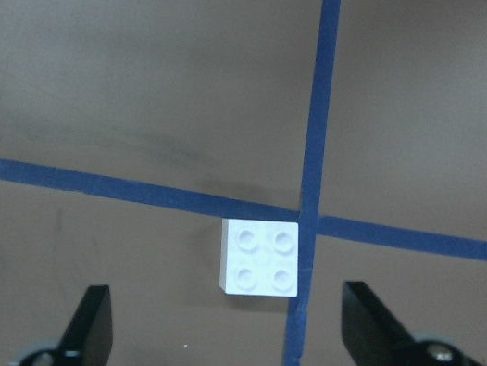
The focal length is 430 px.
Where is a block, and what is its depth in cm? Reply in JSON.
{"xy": [259, 249], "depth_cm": 19.0}
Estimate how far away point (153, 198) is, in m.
0.209
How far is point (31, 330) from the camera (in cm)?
19.4
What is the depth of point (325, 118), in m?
0.223
